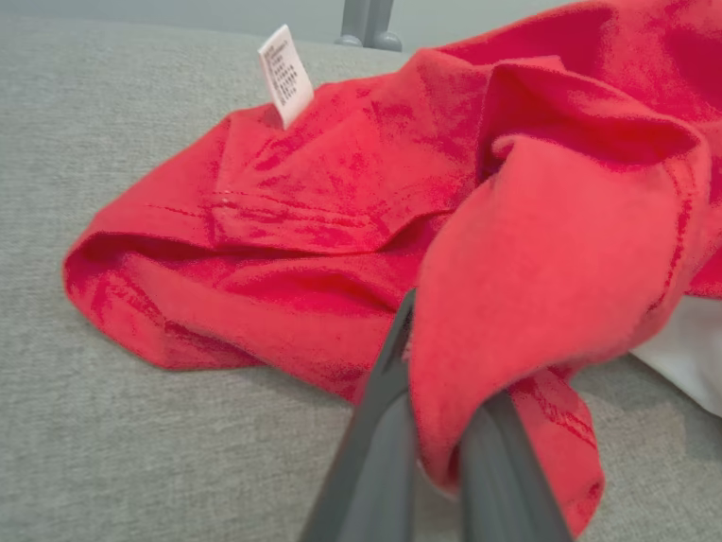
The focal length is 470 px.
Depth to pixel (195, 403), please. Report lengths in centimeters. 13.5 centimeters or so.
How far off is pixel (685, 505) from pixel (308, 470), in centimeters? The distance is about 12.3 centimeters.
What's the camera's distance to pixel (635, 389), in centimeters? It's roughly 16.1 centimeters from the lens.
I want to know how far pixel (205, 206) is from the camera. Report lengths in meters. It's 0.161 meters away.
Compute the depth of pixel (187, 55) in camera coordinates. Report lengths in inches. Maybe 10.3 inches.
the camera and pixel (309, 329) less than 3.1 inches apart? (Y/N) N
